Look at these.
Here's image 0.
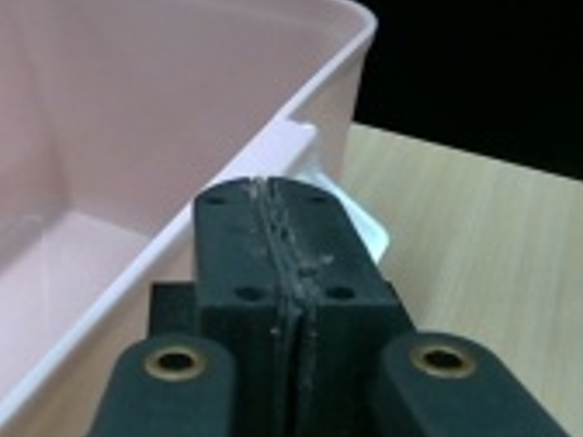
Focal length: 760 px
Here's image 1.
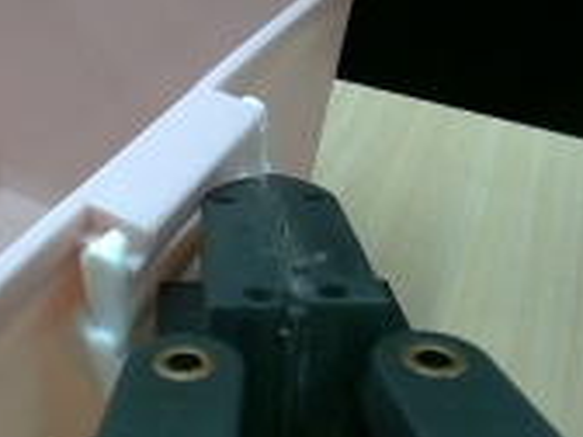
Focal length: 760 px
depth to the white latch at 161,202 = 8.3 centimeters
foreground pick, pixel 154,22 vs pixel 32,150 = pixel 154,22
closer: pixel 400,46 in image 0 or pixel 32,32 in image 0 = pixel 32,32 in image 0
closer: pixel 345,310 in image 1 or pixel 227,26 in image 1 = pixel 345,310 in image 1
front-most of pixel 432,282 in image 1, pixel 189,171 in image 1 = pixel 189,171 in image 1
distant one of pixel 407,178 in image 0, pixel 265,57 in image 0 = pixel 407,178 in image 0
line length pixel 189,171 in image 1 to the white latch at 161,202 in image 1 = 0.7 centimeters
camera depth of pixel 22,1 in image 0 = 29.7 centimeters
